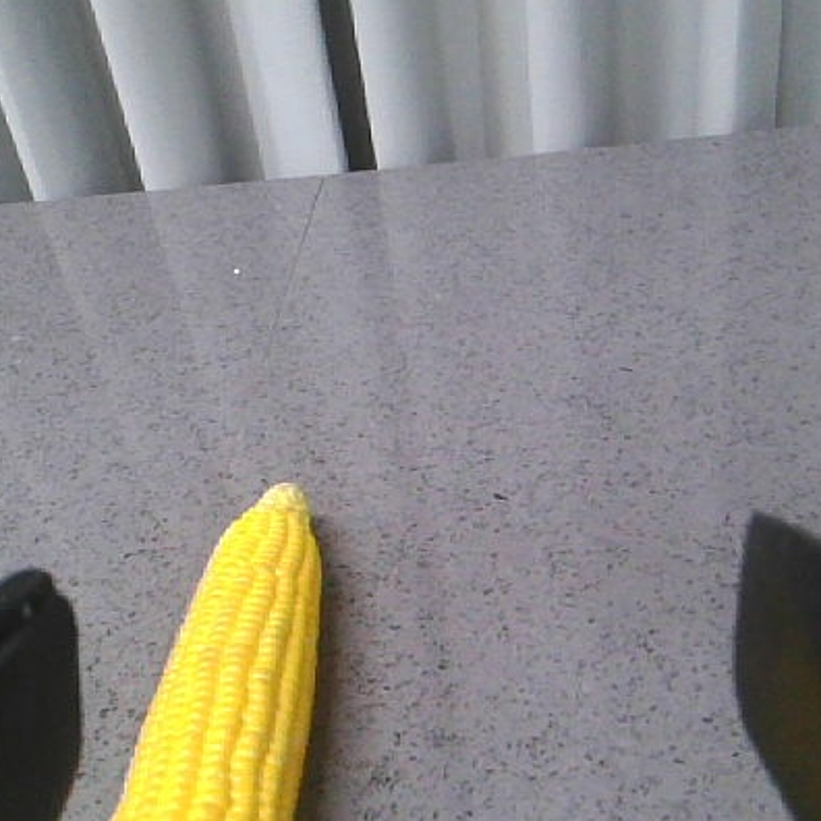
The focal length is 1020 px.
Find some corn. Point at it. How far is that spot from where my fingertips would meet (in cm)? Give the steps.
Where the fingertips would meet: at (419, 635), depth: about 11.7 cm
Corn: at (208, 799), depth: about 27.1 cm
Ahead = object depth - fingertip depth = 27.1 - 11.7 = 15.4 cm
Right of the fingertips: about -5.2 cm
Down from the fingertips: about 8.5 cm
Distance = sqrt(ahead^2 + right^2 + down^2) = sqrt(15.4^2 + (-5.2)^2 + 8.5^2) = 18.3 cm
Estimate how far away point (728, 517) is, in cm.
39.8
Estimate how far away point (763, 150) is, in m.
0.67
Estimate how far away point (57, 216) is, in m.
0.74
